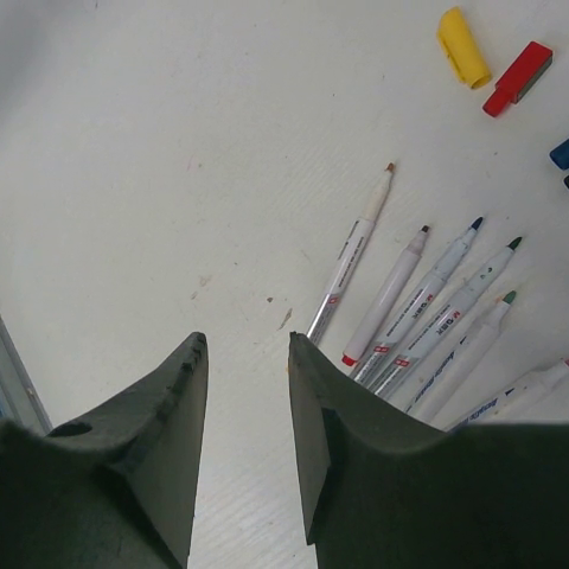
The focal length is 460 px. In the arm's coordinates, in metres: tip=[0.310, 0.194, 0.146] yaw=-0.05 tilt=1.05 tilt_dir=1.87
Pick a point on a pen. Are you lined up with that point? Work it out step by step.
Pen: pixel (406, 266)
Going straight down, the gripper lands at: (366, 332)
Offset right in the image ≈ 0.023 m
Offset up in the image ≈ 0.036 m
Image right, in the arm's axes = (cos(yaw), sin(yaw)) = (cos(-0.05), sin(-0.05)) = (0.999, -0.050)
Image up, in the arm's axes = (-sin(yaw), cos(yaw)) = (0.050, 0.999)
Move = offset right × image right + offset up × image up = 0.023 × (0.999, -0.050) + 0.036 × (0.050, 0.999) = (0.025, 0.035) m
Goal = tip + move = (0.310, 0.194) + (0.025, 0.035) = (0.335, 0.229) m
Distance to move = √(0.025² + 0.035²) = 0.043 m
Lined up (within 0.02 m)? 0.043 ≥ 0.02, so no
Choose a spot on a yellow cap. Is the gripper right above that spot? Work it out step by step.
Yellow cap: pixel (458, 42)
Going straight down, the gripper lands at: (366, 332)
Offset right in the image ≈ 0.053 m
Offset up in the image ≈ 0.148 m
Image right, in the arm's axes = (cos(yaw), sin(yaw)) = (cos(-0.05), sin(-0.05)) = (0.999, -0.050)
Image up, in the arm's axes = (-sin(yaw), cos(yaw)) = (0.050, 0.999)
Move = offset right × image right + offset up × image up = 0.053 × (0.999, -0.050) + 0.148 × (0.050, 0.999) = (0.060, 0.145) m
Goal = tip + move = (0.310, 0.194) + (0.060, 0.145) = (0.370, 0.339) m
Distance to move = √(0.060² + 0.145²) = 0.157 m
Lined up (within 0.02 m)? 0.157 ≥ 0.02, so no
